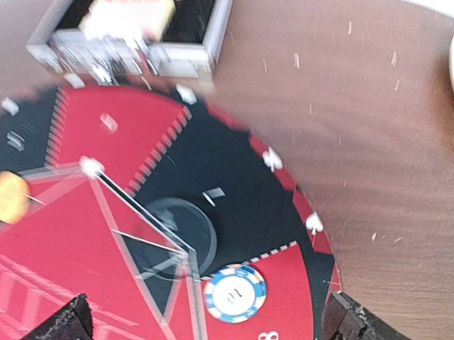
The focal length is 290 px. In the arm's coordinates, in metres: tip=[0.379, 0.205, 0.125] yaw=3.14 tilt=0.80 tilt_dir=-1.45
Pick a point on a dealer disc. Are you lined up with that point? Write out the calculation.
Dealer disc: pixel (236, 293)
Where the gripper would land if lowered vertically: (228, 293)
Offset right in the picture: about 0.005 m
Offset up in the picture: about 0.001 m
Picture right, in the arm's axes = (cos(yaw), sin(yaw)) = (cos(3.14), sin(3.14)) = (-1.000, 0.002)
Picture up, in the arm's axes = (-sin(yaw), cos(yaw)) = (-0.002, -1.000)
Move = offset right * picture right + offset up * picture up = 0.005 * (-1.000, 0.002) + 0.001 * (-0.002, -1.000) = (-0.005, -0.001) m
Target = tip + move = (0.379, 0.205) + (-0.005, -0.001) = (0.374, 0.204) m
Length of the move = sqrt((-0.005)^2 + (-0.001)^2) = 0.005 m
Lined up (within 0.02 m)? 0.005 < 0.02, so yes
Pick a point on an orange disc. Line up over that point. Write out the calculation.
Orange disc: pixel (8, 201)
Where the gripper would land if lowered vertically: (228, 293)
Offset right in the picture: about -0.214 m
Offset up in the picture: about 0.073 m
Picture right, in the arm's axes = (cos(yaw), sin(yaw)) = (cos(3.14), sin(3.14)) = (-1.000, 0.002)
Picture up, in the arm's axes = (-sin(yaw), cos(yaw)) = (-0.002, -1.000)
Move = offset right * picture right + offset up * picture up = -0.214 * (-1.000, 0.002) + 0.073 * (-0.002, -1.000) = (0.214, -0.073) m
Target = tip + move = (0.379, 0.205) + (0.214, -0.073) = (0.593, 0.132) m
Length of the move = sqrt(0.214^2 + (-0.073)^2) = 0.226 m
Lined up already (within 0.02 m)? 0.226 >= 0.02, so no
